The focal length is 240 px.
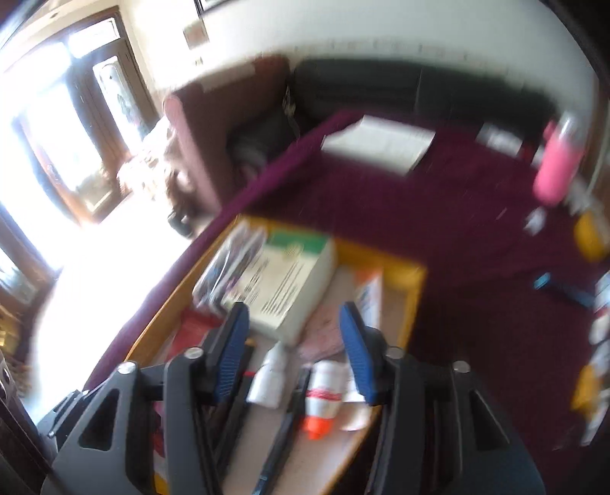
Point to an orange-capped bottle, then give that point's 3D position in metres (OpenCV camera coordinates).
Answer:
[322,396], at (0.022, 0.112, 0.155)

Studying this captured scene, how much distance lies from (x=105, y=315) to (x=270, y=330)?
5.634 ft

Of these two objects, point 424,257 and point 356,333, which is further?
point 424,257

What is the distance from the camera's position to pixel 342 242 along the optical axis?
22.9 cm

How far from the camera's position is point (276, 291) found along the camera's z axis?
0.20 m

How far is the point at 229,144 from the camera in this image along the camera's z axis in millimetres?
1208

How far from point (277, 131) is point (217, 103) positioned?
0.38 metres

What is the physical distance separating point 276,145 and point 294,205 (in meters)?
0.95

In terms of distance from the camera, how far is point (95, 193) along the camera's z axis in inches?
78.07

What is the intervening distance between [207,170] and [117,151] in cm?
194.7

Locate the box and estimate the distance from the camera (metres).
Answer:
[290, 282], 0.198 metres

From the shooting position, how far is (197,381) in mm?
66

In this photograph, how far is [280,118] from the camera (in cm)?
123.3

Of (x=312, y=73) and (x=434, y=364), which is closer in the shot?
(x=434, y=364)

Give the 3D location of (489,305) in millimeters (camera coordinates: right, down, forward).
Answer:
(217, 61, 187)

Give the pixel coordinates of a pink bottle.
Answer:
(557, 164)

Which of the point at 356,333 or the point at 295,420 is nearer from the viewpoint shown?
the point at 356,333

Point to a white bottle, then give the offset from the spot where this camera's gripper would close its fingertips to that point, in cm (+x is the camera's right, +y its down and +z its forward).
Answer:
(271, 377), offset (-2.0, 6.8, 4.4)

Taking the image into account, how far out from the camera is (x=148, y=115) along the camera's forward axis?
7.185 feet

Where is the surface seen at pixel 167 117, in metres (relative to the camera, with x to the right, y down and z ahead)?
(-0.677, -0.714, 0.978)

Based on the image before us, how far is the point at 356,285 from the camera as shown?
0.725ft
